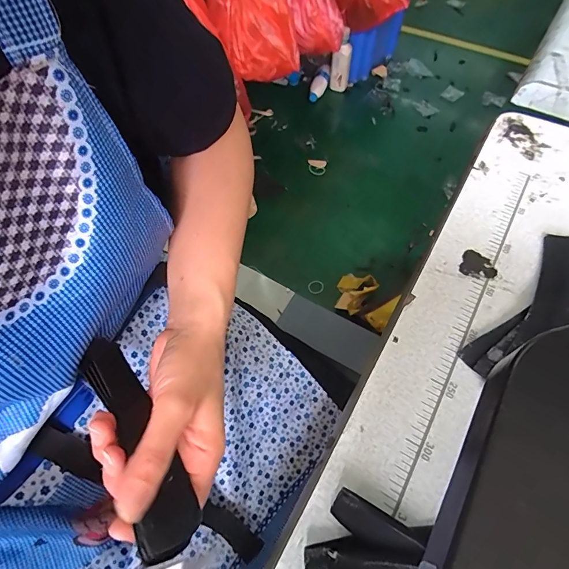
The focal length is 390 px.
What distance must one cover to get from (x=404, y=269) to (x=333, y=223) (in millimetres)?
300

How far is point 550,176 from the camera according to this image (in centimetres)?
39.2

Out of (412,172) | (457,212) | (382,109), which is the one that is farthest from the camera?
(382,109)

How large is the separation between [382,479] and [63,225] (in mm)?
256

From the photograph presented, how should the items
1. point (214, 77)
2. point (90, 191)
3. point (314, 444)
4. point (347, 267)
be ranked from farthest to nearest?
point (347, 267) > point (314, 444) > point (214, 77) > point (90, 191)

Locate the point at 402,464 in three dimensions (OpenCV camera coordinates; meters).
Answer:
(0.082, 0.125, 0.270)

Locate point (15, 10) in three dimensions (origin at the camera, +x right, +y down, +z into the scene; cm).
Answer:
(-11.7, -11.9, 17.0)

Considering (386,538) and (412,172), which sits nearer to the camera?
(386,538)

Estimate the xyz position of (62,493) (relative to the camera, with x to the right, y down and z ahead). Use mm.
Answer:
(-175, 165, 306)

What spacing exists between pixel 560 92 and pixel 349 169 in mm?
1005

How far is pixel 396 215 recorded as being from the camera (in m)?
1.337

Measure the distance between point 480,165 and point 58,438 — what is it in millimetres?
466

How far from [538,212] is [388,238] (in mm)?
918

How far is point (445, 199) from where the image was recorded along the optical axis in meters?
1.389

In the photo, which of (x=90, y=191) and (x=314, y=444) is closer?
(x=90, y=191)

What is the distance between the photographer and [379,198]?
138.8cm

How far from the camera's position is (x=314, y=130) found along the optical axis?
1600 mm

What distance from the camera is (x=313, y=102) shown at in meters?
1.661

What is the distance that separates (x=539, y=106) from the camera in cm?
53.8

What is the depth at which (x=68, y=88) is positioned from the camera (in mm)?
194

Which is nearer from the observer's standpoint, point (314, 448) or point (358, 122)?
point (314, 448)

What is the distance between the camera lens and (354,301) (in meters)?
1.127

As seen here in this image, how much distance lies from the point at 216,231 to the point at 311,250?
0.978 m
